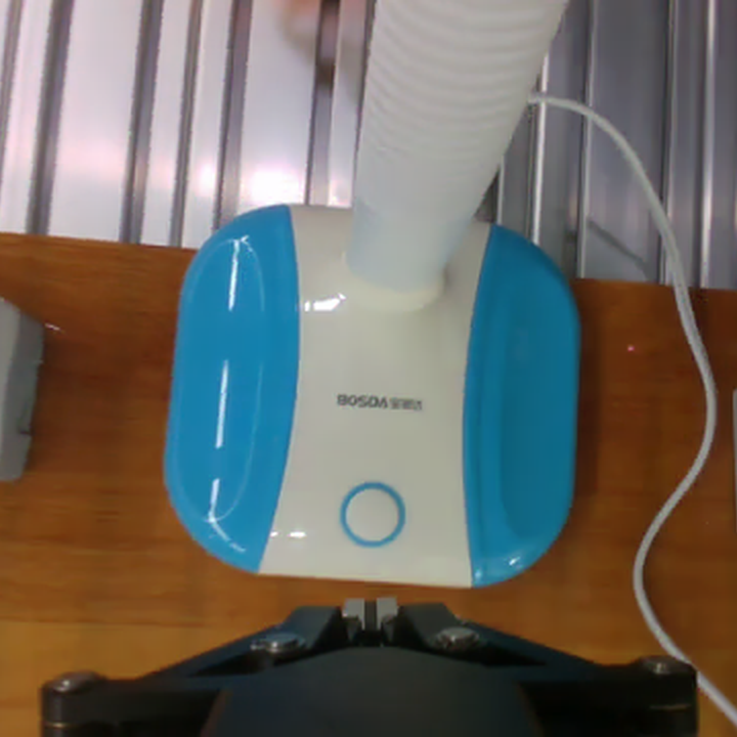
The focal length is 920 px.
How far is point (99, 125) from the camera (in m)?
0.415
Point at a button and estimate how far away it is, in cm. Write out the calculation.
Position in the image: (373, 504)
Opposite edges: (340, 514), (404, 514)
Apparent size = 404 − 340 = 64 px
True size ≈ 2.6 cm
Depth = focal length × true size ÷ apparent size = 920 × 2.6 ÷ 64 = 37.4 cm
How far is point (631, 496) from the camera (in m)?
0.411
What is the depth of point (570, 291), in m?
0.399
